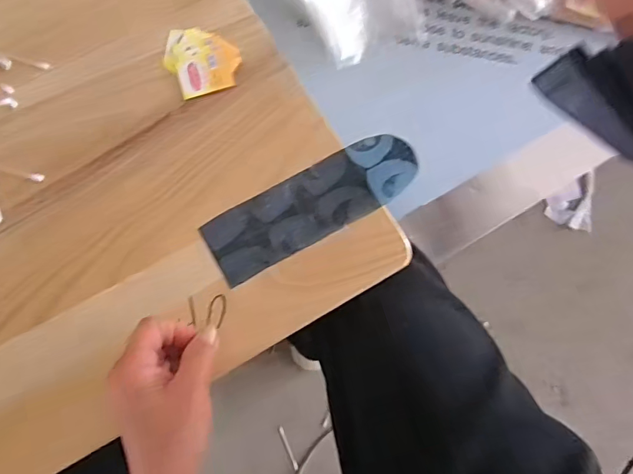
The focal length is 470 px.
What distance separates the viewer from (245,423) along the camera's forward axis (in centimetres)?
80.6

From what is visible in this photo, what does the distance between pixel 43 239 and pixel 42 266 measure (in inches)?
0.91

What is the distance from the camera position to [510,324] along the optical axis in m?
0.91

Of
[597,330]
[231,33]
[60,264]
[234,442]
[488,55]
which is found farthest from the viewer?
[597,330]

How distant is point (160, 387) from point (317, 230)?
0.17 m

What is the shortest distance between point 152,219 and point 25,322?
134 mm

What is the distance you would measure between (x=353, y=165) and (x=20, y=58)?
12.98 inches

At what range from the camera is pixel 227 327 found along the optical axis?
0.37 meters

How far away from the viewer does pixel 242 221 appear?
0.39m

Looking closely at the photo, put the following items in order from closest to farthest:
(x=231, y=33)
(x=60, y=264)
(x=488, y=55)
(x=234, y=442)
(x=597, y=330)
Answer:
(x=60, y=264), (x=231, y=33), (x=488, y=55), (x=234, y=442), (x=597, y=330)

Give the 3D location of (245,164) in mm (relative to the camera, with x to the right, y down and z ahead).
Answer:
(-62, -63, 394)

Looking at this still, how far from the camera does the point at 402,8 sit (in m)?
0.48

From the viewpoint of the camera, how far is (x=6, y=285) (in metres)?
0.37

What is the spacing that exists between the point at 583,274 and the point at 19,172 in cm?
96.9

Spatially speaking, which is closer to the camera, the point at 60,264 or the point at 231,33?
the point at 60,264

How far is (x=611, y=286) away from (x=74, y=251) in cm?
94.1

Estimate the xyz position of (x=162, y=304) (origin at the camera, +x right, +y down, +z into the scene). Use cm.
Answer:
(-12.7, 5.5, 37.6)

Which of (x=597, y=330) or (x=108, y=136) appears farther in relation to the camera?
(x=597, y=330)

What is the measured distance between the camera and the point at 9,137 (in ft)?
1.28

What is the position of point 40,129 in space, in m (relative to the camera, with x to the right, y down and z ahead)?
(-0.254, -0.099, 0.397)

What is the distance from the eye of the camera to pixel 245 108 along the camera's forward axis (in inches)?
15.95

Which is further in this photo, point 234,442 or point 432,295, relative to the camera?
point 234,442

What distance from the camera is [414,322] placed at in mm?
392
